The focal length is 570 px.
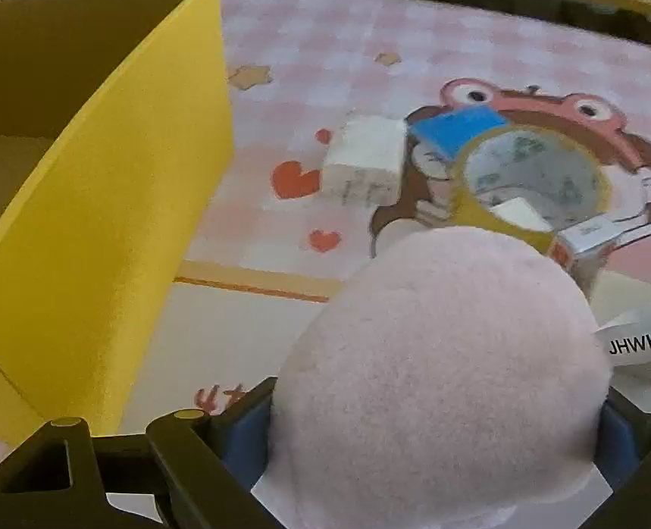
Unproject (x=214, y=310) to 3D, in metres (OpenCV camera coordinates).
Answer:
(-0.055, 0.023, 0.277)

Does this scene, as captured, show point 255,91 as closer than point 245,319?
No

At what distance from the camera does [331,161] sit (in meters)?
0.306

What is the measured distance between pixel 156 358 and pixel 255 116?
19.2 cm

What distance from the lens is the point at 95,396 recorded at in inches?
8.38

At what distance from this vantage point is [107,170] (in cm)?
20.6

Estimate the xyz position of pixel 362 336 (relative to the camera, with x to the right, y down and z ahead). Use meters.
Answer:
(0.007, 0.015, 0.116)

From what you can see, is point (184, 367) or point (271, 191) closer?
point (184, 367)

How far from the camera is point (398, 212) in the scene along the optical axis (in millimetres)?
317

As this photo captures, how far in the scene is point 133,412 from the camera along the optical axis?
24.0 centimetres

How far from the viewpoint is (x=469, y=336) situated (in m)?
0.109

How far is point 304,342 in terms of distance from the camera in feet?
0.410

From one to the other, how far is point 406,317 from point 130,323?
0.167 m

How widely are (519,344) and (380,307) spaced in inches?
1.17

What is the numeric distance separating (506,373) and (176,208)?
0.212 metres

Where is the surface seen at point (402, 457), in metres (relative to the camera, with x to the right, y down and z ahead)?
(0.014, 0.038, 0.107)

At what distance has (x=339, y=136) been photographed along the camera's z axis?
0.323 metres

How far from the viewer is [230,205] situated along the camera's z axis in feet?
1.062

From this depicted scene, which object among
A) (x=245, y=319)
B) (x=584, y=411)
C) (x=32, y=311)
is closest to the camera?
(x=584, y=411)

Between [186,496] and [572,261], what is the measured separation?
199 millimetres

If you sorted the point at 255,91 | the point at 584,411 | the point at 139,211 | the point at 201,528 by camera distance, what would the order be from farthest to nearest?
1. the point at 255,91
2. the point at 139,211
3. the point at 584,411
4. the point at 201,528

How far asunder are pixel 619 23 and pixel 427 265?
2.332 ft
